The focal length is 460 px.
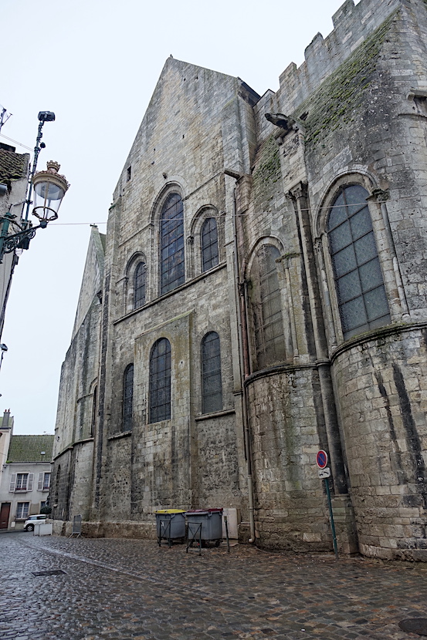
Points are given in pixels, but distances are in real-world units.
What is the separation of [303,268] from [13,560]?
937 centimetres

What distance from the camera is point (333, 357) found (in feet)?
30.7

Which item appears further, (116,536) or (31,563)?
(116,536)

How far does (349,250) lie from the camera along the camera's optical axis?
968cm

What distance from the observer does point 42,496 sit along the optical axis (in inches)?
1474

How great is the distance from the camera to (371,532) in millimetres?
7637

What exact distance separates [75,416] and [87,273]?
894 cm

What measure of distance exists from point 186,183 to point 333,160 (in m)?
7.72

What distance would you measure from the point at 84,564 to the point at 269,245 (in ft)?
27.9

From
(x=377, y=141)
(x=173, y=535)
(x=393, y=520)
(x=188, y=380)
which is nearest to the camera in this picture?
(x=393, y=520)

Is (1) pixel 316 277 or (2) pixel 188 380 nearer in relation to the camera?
(1) pixel 316 277

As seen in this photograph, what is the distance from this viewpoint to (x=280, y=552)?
357 inches

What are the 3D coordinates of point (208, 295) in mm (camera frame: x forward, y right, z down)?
(14344, -169, -760)

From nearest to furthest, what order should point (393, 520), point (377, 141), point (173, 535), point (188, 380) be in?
point (393, 520) < point (377, 141) < point (173, 535) < point (188, 380)

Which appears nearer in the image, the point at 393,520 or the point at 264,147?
the point at 393,520

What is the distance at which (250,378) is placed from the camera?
35.6ft

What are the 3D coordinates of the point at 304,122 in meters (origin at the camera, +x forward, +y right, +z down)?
(12.22, 2.43, -5.27)

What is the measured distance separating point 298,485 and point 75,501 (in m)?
11.7

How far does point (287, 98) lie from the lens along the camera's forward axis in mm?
14102

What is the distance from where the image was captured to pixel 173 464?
530 inches

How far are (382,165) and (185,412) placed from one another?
8425 mm

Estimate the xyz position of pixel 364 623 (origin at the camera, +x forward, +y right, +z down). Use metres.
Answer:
(4.24, 1.40, 2.81)

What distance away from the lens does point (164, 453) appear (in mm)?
13891
